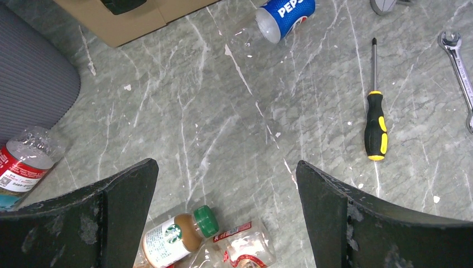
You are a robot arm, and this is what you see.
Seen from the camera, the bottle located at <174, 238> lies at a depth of 30 centimeters.
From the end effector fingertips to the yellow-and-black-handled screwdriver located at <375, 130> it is 28 centimeters.
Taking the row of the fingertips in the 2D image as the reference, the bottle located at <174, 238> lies below it.
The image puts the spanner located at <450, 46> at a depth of 38 centimeters.
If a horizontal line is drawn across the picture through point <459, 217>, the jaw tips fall above it.
